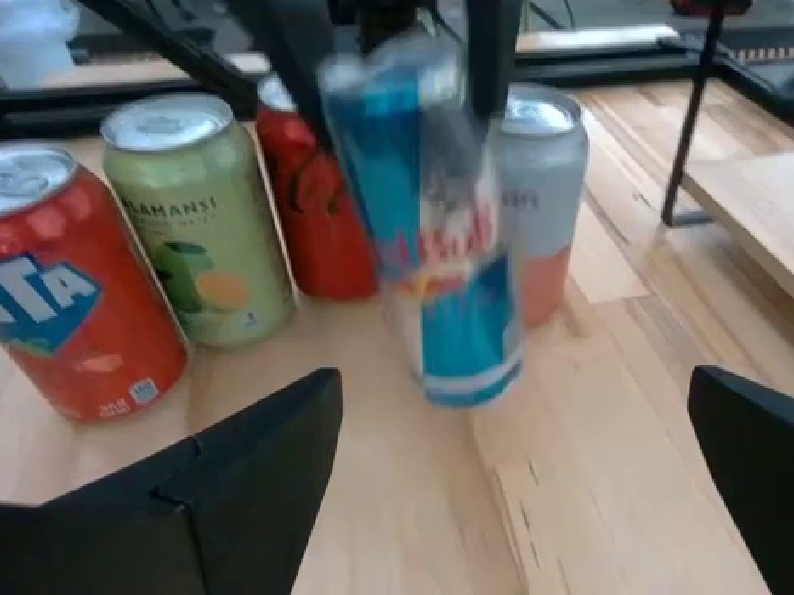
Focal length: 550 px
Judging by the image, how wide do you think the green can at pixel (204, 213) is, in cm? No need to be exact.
7 cm.

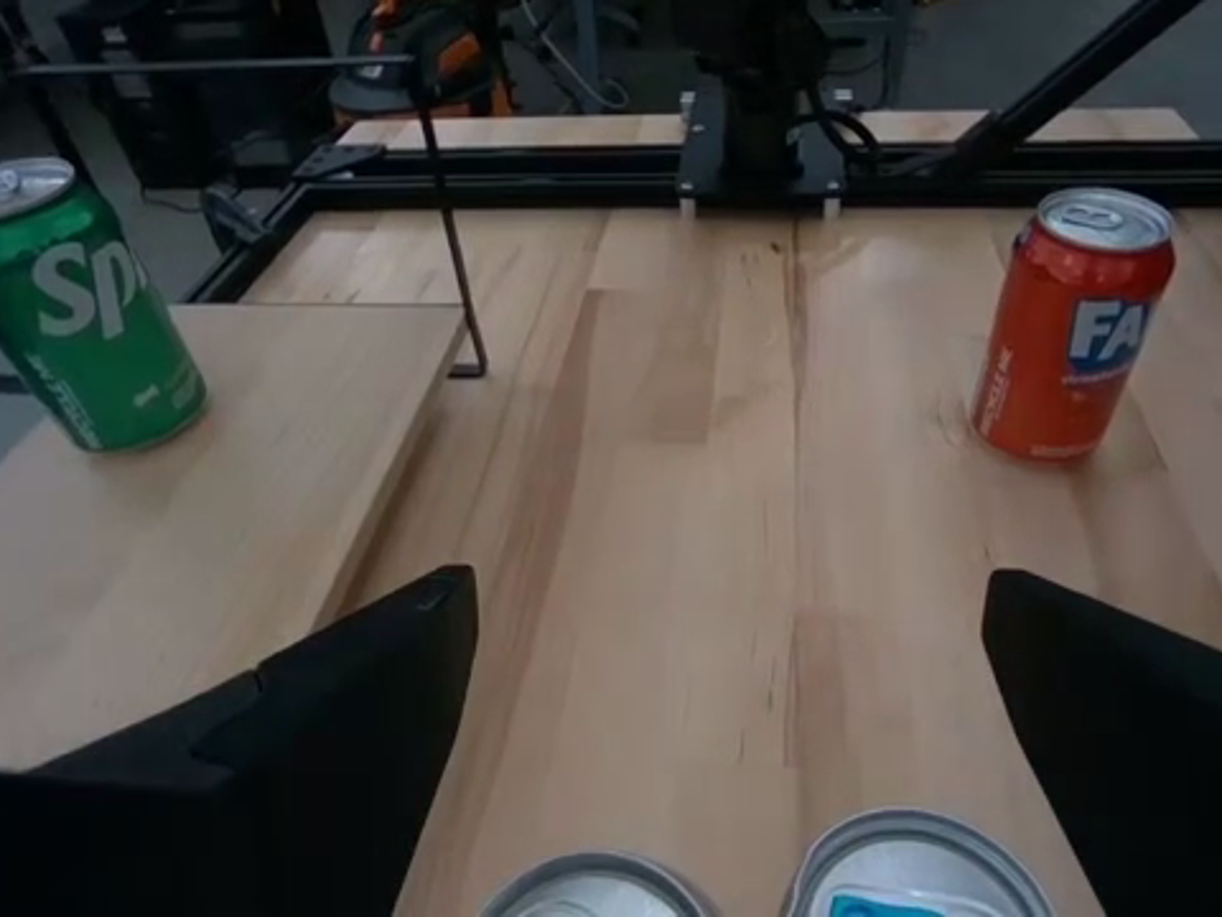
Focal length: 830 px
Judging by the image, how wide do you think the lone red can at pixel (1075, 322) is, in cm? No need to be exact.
6 cm.

